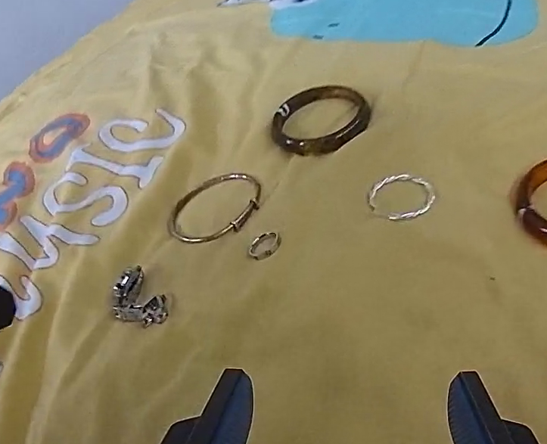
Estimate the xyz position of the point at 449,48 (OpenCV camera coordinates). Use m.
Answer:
(0.151, -0.158, 0.376)

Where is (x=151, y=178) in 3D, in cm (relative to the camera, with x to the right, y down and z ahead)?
(-9.8, -3.6, 36.7)

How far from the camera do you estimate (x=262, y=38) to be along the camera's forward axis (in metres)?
0.500

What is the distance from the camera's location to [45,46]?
5.086 ft

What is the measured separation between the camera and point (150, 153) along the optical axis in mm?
392

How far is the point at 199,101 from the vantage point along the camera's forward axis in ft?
1.418

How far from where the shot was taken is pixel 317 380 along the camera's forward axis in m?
0.202

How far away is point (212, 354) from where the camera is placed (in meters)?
0.231

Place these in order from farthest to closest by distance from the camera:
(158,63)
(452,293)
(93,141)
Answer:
(158,63) > (93,141) > (452,293)

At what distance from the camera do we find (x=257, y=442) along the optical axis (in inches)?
7.39

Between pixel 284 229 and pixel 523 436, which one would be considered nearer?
pixel 523 436

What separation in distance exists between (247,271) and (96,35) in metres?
0.792

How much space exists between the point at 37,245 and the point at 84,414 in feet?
0.548

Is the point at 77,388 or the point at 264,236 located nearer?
the point at 77,388

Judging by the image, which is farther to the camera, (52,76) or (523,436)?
(52,76)

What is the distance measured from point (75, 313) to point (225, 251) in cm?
10.6

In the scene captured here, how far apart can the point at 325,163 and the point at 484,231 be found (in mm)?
120

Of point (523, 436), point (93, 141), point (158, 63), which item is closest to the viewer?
point (523, 436)

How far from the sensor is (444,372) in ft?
0.608

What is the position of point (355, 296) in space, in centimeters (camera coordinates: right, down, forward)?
(4.1, 3.7, 23.0)

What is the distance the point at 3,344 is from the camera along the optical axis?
0.881ft

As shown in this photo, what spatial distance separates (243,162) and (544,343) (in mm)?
242

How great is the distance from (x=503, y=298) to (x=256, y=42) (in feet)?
1.318
